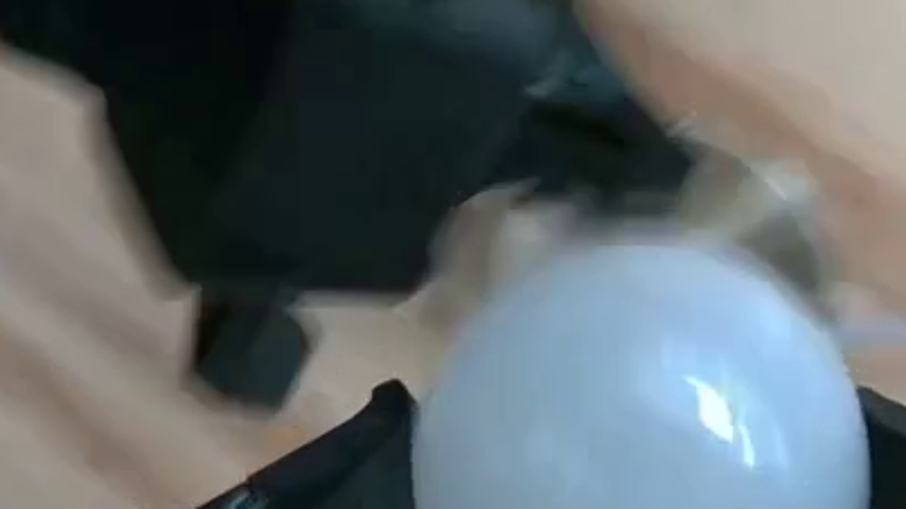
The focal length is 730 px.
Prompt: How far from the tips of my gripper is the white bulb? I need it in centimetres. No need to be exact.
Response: 3 cm

